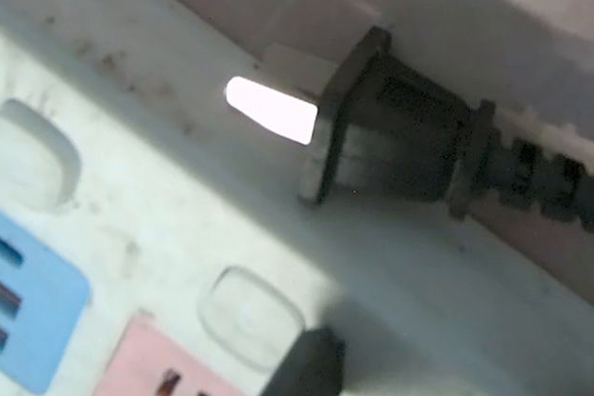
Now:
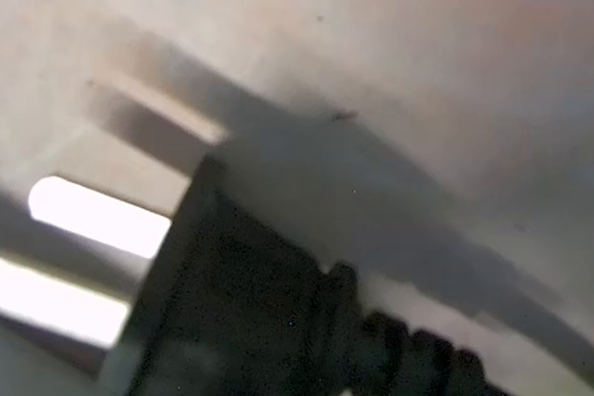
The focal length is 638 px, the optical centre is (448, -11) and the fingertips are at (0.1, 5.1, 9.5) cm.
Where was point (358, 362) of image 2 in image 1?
[496, 169]
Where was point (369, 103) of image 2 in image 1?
out of view
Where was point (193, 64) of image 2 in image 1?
out of view
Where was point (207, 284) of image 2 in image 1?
[378, 99]
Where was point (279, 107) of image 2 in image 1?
out of view
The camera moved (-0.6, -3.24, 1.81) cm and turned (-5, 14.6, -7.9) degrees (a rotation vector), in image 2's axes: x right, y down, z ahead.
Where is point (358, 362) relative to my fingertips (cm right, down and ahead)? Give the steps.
Same point in image 1: (496, 169)
Lens distortion: small
With the camera's turn undone = (496, 169) rotated by (5, -14.6, 7.9) degrees = (312, 106)
Parallax in y = 106 − 362 = -256 px
Pixels from centre = 106 − (-11) = 117 px
Depth = (focal length × move down − pixels from centre × move ahead) / parallax = (638 × (-3.24) − 117 × 1.81) / (-256) = (-2067.12 − 211.77) / (-256) = -2278.89 / (-256) = 8.9 cm
Right of the camera ≈ -1.3 cm
Down from the camera ≈ 4.9 cm
Offset = (right, down, depth) − fingertips = (-1.3, 4.9, 8.9) − (0.1, 5.1, 9.5) = (-1.4, -0.2, -0.6) cm
Would closing now pinch that exact spot? yes
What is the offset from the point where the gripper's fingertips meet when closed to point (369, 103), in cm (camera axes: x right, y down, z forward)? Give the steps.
Same point in image 1: out of view, so can't triangulate
Estimated depth ≈ 8.4 cm
Right of the camera = (x − centre x) × depth / focal length = (369 − 448) × 8.4 / 638 = -1.0 cm
Down from the camera = (y − centre y) × depth / focal length = (103 − (-11)) × 8.4 / 638 = 1.5 cm
Offset = (right, down, depth) − fingertips = (-1.0, 1.5, 8.4) − (0.1, 5.1, 9.5) = (-1.1, -3.6, -1.1) cm
Would closing now pinch that exact spot? no
